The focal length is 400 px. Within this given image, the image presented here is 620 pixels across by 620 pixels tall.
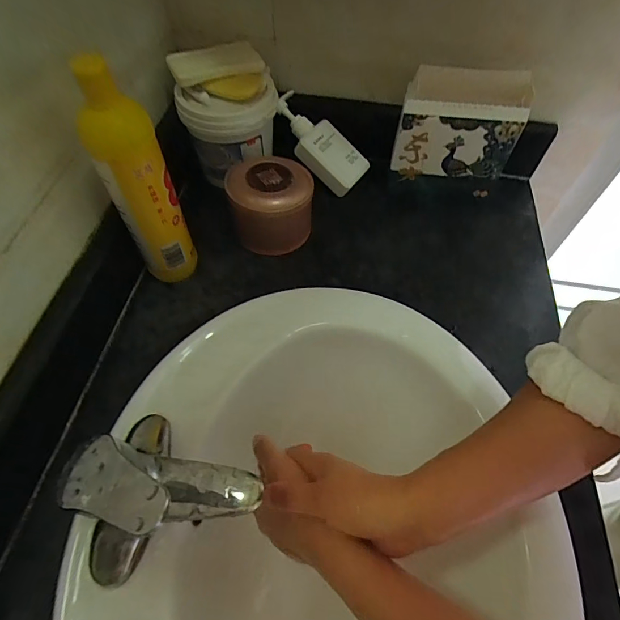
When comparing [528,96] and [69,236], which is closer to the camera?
[69,236]

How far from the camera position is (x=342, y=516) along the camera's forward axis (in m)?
0.282

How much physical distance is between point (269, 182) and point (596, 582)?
480 millimetres

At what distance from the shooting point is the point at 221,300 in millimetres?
463

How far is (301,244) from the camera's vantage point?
498 millimetres

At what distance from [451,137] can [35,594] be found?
0.606 meters

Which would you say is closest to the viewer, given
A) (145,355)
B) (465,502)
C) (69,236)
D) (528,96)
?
(465,502)

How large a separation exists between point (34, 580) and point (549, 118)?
74.7cm

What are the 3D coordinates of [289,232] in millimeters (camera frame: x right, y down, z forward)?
(-24, -93, 470)

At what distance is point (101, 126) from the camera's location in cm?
31.5

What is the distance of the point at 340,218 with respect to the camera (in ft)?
1.795

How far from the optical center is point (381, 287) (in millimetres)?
469

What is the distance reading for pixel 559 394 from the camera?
27.2cm

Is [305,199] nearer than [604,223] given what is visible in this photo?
Yes

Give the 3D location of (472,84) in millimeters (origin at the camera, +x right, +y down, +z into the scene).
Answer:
(190, -264, 463)

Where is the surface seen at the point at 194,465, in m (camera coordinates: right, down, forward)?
(-0.086, 0.116, 0.296)

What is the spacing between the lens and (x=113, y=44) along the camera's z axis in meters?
0.424

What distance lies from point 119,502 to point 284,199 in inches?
13.08

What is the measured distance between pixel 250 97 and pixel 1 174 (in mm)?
295

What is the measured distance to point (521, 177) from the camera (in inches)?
22.74

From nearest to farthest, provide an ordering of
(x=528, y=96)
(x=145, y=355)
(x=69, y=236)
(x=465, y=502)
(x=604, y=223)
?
(x=465, y=502), (x=69, y=236), (x=145, y=355), (x=528, y=96), (x=604, y=223)

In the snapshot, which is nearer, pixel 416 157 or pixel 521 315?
pixel 521 315

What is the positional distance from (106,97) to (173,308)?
22.0cm
